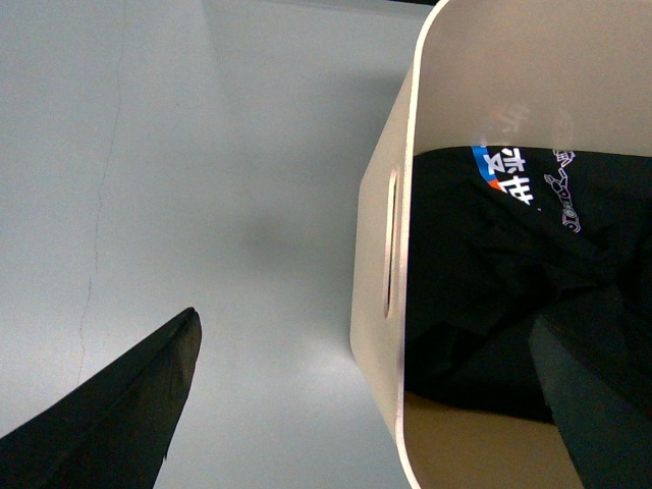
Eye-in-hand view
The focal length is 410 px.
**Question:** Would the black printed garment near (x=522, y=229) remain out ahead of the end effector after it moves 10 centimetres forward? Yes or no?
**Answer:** Yes

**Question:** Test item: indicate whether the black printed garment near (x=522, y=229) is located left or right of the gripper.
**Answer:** Right

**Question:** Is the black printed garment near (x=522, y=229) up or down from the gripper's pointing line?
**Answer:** Down

